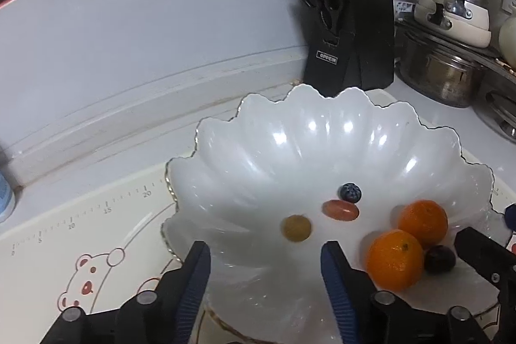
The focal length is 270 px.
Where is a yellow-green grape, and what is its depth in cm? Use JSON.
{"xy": [295, 228], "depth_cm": 22.9}
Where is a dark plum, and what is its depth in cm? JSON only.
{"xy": [439, 259], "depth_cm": 17.1}
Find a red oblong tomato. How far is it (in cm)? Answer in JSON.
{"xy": [340, 210], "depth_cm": 22.9}
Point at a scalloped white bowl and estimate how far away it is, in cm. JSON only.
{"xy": [250, 144], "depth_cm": 27.0}
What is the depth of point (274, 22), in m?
0.38
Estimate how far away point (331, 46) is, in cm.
36.2
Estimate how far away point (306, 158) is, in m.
0.29
